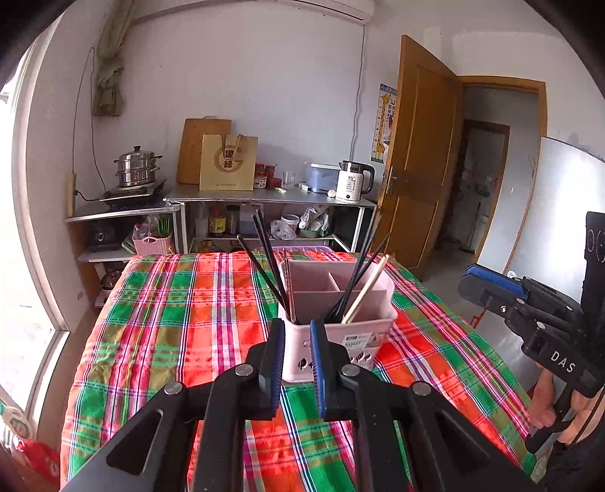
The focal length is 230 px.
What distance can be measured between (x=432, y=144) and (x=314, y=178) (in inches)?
35.76

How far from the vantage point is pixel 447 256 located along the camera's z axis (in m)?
2.839

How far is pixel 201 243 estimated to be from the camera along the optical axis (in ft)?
4.747

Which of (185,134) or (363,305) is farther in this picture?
(185,134)

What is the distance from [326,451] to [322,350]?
21.8cm

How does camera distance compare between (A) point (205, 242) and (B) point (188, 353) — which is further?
(A) point (205, 242)

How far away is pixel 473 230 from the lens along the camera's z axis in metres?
3.201

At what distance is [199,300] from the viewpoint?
42.1 cm

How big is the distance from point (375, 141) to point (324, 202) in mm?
881

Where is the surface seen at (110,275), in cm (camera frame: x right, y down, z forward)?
(-119.9, 6.9, 111.3)

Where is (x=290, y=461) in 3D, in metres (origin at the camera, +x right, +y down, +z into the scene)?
(-0.011, 0.221, 0.193)

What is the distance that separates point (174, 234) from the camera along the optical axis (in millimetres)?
1071

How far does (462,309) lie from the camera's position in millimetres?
1748

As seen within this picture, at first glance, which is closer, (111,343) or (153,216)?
(111,343)

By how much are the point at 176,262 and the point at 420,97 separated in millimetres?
1641

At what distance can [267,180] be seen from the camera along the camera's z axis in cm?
143.0

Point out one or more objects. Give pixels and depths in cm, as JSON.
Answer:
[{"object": "pink divided utensil holder", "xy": [337, 303], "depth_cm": 29.8}, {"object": "paper bag", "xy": [229, 163], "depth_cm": 116.1}, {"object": "white kettle", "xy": [354, 182], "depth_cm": 123.0}, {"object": "table stand metal shelves", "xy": [265, 197], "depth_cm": 118.3}, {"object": "wooden door", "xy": [420, 151], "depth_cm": 128.5}, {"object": "plaid tablecloth", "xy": [197, 322], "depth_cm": 36.9}]

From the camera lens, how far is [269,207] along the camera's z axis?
5.172 feet
